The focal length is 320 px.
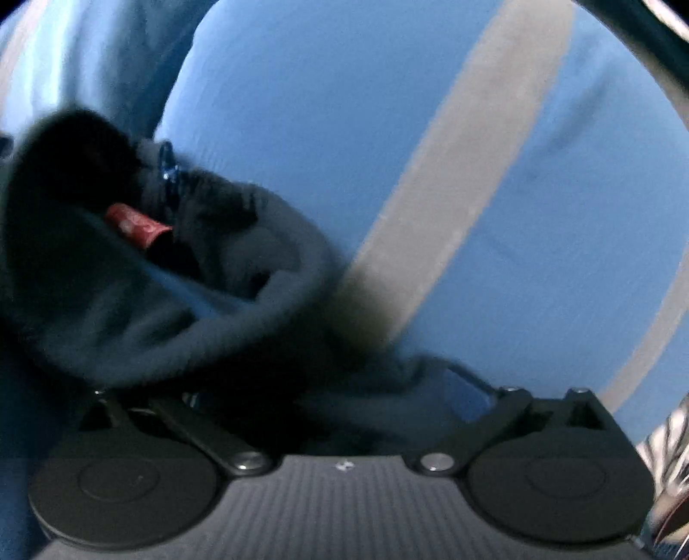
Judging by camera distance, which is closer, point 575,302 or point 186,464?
point 186,464

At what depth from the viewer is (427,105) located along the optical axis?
0.12 metres

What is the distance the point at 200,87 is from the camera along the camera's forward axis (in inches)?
5.02

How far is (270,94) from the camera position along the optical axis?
12.4cm

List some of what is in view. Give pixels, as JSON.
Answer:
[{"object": "garment", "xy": [164, 302]}, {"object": "small red tag", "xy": [138, 224]}]

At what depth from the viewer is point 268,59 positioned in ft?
0.39

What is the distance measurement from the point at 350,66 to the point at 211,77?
0.07 metres

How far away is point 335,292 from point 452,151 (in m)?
0.08

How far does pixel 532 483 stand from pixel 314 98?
0.495 ft

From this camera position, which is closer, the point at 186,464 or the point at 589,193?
the point at 186,464

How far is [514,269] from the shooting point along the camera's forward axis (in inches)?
5.36

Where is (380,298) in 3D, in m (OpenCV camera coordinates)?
(0.017, 0.002, 0.149)

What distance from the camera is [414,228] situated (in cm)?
13.6

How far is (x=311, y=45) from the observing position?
0.11m

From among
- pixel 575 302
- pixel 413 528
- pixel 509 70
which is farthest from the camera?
pixel 575 302

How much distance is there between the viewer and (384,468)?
0.06 m

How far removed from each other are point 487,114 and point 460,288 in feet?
0.27

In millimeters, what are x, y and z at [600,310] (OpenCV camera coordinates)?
(143, 10, 138)
